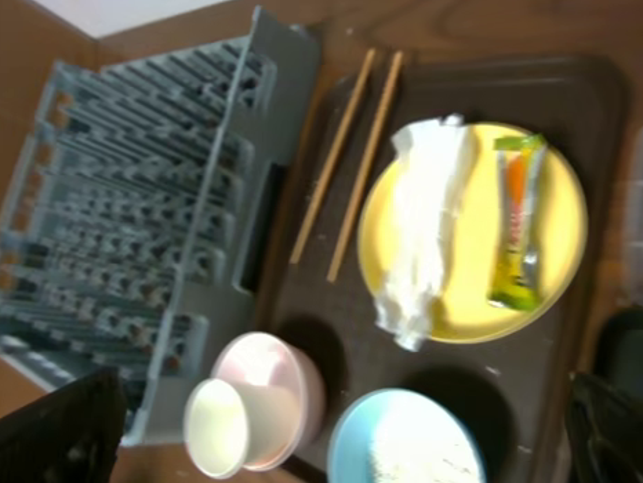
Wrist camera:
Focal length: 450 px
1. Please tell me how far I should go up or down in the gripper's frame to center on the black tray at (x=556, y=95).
Up 30 millimetres
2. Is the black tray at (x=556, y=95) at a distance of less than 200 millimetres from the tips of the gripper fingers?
No
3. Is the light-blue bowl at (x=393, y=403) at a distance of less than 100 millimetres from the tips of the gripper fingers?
No
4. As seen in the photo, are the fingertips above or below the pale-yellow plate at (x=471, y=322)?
Below
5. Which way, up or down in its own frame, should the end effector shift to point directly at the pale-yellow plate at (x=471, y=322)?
Down
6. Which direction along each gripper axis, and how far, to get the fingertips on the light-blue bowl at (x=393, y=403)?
Right 42 millimetres, down 192 millimetres and forward 201 millimetres
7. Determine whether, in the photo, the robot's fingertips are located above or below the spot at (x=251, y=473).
Above
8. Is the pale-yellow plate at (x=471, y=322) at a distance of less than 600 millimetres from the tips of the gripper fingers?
Yes
